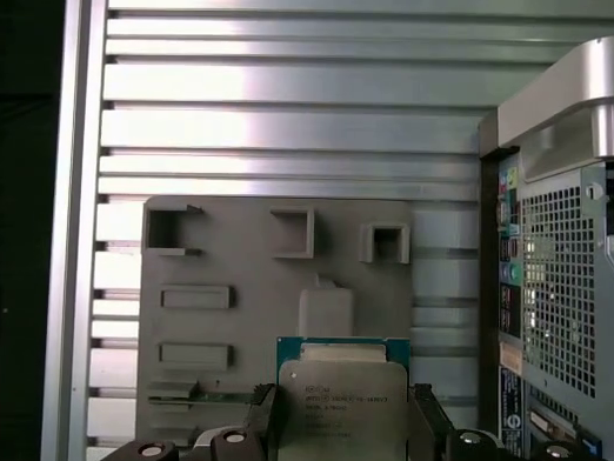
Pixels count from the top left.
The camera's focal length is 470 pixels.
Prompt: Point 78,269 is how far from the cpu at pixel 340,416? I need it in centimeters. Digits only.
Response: 31.0

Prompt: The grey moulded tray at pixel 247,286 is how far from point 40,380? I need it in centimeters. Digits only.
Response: 110.8

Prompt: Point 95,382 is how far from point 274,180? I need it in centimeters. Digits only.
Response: 22.1

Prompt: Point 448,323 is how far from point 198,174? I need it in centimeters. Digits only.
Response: 24.0

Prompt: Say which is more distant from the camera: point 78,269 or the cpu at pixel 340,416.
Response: point 78,269

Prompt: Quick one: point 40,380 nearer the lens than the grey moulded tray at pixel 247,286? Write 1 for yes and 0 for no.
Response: 0

